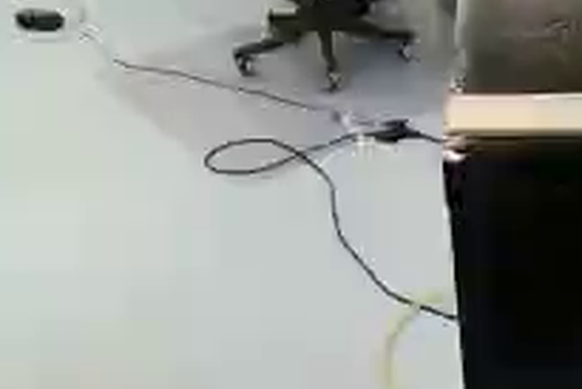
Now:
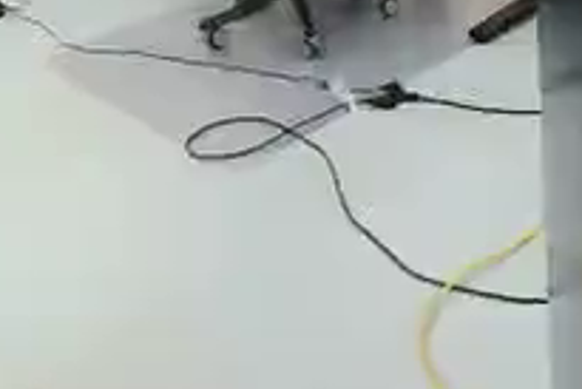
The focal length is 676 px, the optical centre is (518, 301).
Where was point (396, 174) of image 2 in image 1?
[387, 203]
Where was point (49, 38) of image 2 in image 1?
[99, 52]
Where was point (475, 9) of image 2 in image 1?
hidden
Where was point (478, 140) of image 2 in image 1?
hidden
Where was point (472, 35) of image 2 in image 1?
hidden
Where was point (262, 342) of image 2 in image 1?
[245, 337]
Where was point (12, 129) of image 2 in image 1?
[55, 131]
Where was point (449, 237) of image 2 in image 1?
[425, 262]
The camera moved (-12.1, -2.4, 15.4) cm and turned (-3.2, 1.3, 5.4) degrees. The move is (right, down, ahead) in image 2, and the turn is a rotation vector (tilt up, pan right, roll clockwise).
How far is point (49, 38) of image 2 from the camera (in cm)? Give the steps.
Match in image 1: (99, 52)
Lens distortion: too large to triangulate
Depth by eye: about 234.5 cm
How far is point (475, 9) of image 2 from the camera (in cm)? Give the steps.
Match in image 1: hidden, so can't triangulate
Depth by eye: about 233.0 cm
